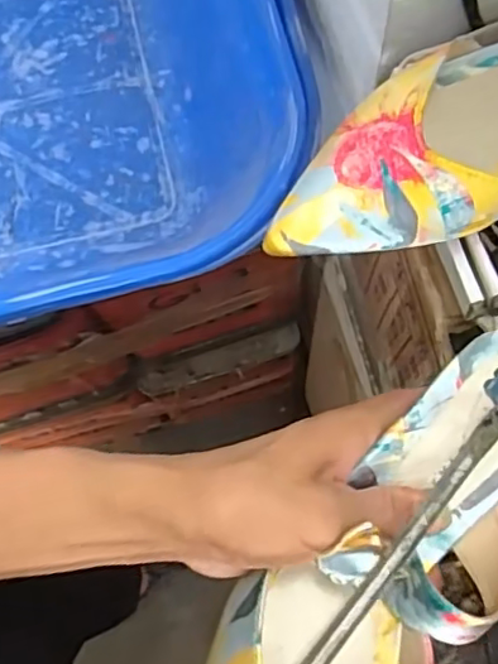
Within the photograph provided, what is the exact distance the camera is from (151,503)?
0.309m

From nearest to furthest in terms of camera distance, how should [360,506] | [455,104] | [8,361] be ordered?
[360,506], [455,104], [8,361]

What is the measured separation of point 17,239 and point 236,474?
0.418 metres

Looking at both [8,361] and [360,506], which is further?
[8,361]

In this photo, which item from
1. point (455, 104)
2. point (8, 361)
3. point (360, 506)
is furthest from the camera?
point (8, 361)

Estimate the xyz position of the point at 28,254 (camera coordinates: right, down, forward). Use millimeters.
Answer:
(-195, -71, 639)

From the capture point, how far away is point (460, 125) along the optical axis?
35.1 centimetres

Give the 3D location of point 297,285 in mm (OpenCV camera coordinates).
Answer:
(57, -55, 811)

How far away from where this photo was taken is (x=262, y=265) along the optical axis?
72.3 cm

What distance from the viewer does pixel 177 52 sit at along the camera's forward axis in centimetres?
66.4

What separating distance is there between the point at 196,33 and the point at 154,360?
422 millimetres

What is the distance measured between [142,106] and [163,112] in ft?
0.071

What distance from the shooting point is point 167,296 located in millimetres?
722

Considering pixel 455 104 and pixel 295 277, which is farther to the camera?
pixel 295 277

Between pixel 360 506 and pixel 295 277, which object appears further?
pixel 295 277

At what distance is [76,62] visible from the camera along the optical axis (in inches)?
26.59

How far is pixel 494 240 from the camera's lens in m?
0.364

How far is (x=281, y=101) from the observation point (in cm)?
49.5

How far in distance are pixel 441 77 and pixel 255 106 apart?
204mm

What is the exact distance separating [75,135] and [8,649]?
438 millimetres

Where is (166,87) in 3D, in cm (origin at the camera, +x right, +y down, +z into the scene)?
(-7.9, -23.7, 67.3)

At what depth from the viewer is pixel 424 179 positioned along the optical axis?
0.305 m

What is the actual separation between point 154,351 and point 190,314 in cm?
12.5
